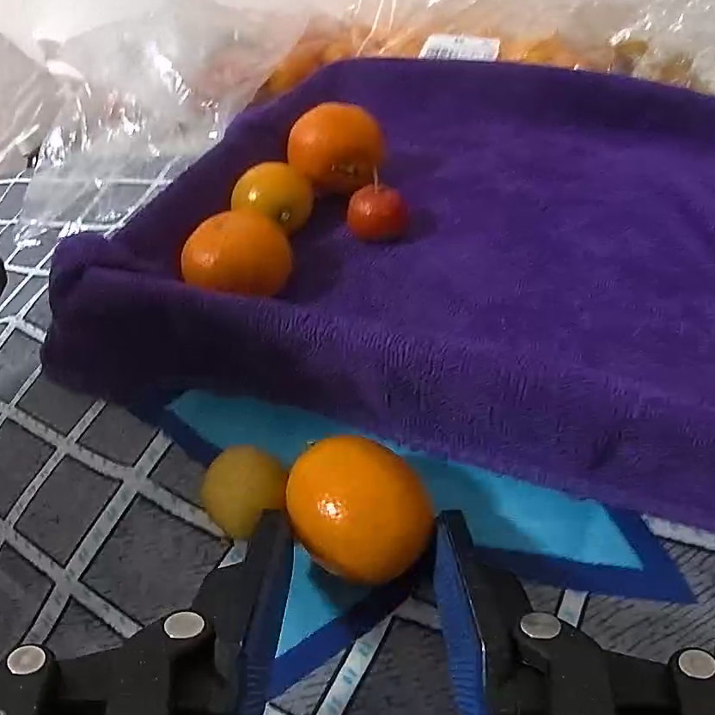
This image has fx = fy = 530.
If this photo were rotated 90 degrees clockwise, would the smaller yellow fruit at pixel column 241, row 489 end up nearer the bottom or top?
top
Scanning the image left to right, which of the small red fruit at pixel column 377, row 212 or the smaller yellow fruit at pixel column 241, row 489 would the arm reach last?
the small red fruit
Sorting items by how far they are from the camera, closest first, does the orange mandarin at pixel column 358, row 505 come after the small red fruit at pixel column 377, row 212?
no
